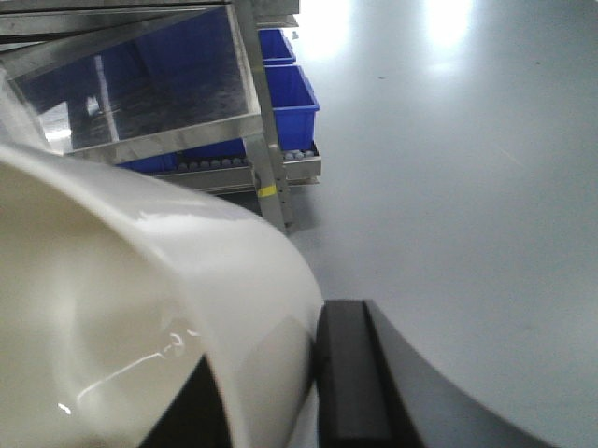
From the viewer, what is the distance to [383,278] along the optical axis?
4.463 feet

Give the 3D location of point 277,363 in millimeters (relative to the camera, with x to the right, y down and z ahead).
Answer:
(-4, 31, 95)

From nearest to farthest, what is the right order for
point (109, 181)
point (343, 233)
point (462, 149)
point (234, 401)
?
point (234, 401)
point (109, 181)
point (343, 233)
point (462, 149)

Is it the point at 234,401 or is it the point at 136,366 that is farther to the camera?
the point at 136,366

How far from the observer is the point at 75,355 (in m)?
0.16

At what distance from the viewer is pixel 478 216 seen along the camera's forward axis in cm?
147.2

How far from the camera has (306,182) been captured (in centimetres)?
163.7

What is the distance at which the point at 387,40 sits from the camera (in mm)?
2510

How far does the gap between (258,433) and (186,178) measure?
1397 millimetres

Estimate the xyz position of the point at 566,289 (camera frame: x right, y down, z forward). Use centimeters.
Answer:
(70.4, 21.2, 122.9)

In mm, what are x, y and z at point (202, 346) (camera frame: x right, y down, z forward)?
(-34, 48, 162)

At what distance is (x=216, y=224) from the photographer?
0.10 meters

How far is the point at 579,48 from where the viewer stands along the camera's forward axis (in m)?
2.11

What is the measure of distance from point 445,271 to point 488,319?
184 millimetres

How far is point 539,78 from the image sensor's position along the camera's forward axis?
1980 millimetres

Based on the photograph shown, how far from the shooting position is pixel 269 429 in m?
0.09

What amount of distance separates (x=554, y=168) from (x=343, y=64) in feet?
3.92

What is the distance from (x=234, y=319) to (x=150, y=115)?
2.428 ft

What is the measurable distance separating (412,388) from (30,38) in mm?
1182

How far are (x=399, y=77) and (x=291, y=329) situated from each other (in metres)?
2.25

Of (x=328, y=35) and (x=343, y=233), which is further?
(x=328, y=35)

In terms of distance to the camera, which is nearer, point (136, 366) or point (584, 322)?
point (136, 366)

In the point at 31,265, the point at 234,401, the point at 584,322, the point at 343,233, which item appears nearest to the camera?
the point at 234,401
